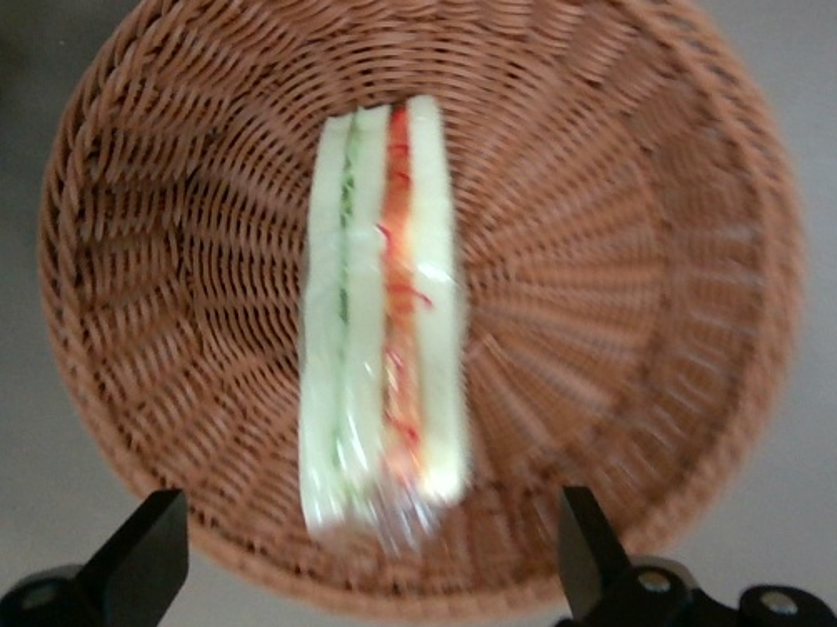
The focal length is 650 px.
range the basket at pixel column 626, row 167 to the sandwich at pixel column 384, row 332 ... 0.132 metres.
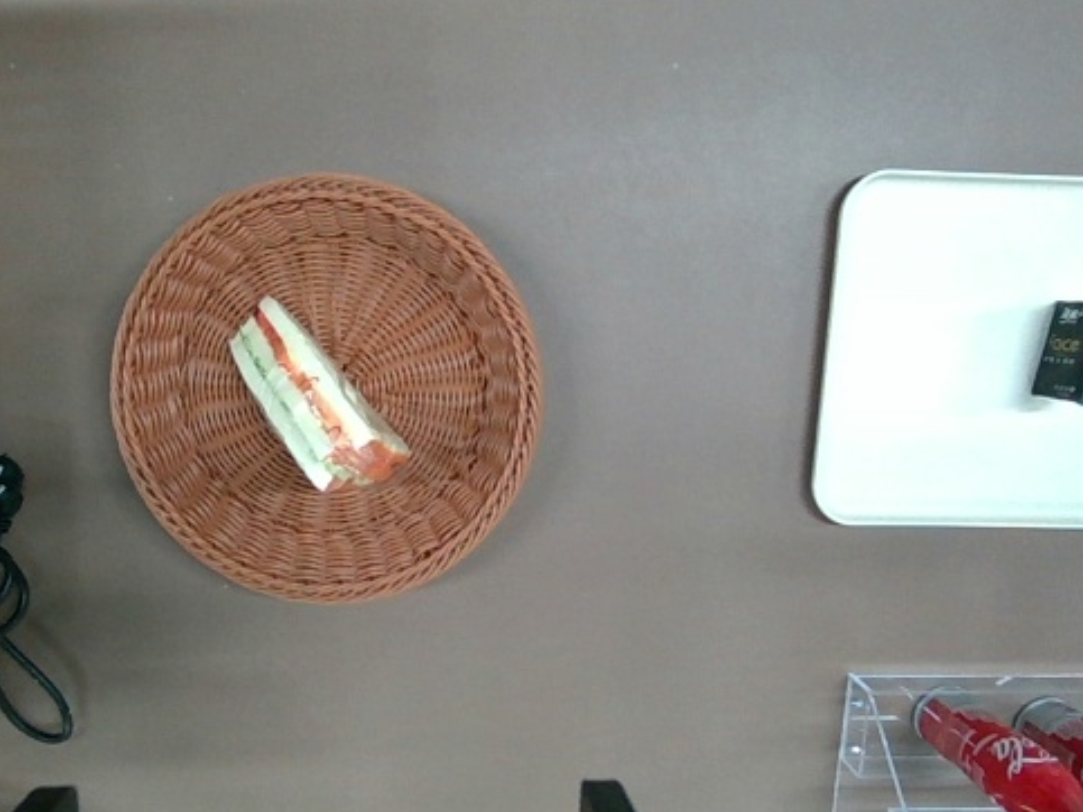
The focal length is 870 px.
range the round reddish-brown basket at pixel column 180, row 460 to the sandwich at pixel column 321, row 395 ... 0.142 metres.
